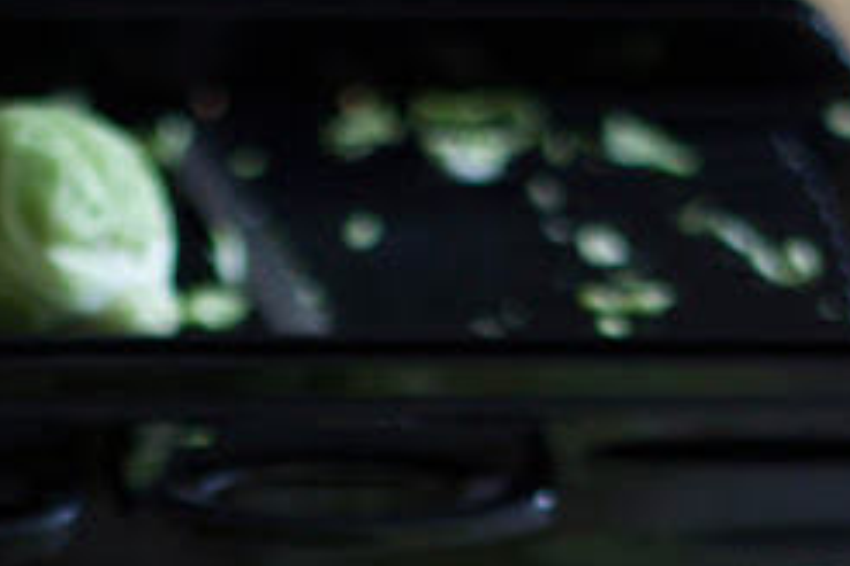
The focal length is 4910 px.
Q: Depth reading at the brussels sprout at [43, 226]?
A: 68.4 centimeters
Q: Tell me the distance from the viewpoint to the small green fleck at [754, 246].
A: 71.0 centimeters
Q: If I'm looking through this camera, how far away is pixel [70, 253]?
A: 68.7 centimeters
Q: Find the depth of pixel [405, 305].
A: 70.0 centimeters
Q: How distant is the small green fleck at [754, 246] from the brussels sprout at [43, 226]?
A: 10.5 centimeters
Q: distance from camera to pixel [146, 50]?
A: 75.2 centimeters
